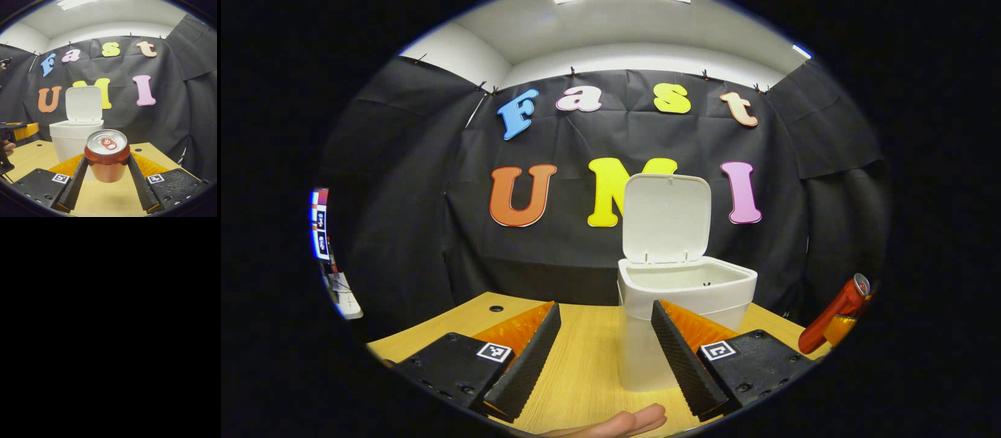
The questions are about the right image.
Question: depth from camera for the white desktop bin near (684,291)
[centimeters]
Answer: About 17.4cm from the camera.

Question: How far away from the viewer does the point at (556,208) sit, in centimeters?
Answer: Its depth is about 68.5cm.

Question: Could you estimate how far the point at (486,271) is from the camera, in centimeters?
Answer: About 65.9cm.

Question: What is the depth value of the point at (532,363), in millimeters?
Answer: About 71mm.

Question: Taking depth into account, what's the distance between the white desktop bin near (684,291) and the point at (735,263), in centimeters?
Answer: It's about 64.6cm.

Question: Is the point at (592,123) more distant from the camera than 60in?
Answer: no

